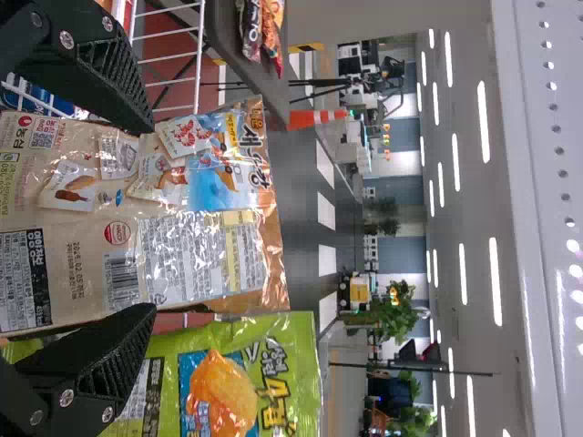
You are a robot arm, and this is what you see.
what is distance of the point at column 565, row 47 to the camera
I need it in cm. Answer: 25.2 cm or so.
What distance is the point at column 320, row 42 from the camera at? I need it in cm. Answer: Approximately 226.2 cm.
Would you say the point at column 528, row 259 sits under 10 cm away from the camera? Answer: No.
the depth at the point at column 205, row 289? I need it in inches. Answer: Approximately 9.7 in.
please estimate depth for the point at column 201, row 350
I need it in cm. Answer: About 24.2 cm.
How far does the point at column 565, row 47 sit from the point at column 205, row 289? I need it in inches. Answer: About 12.0 in apart.
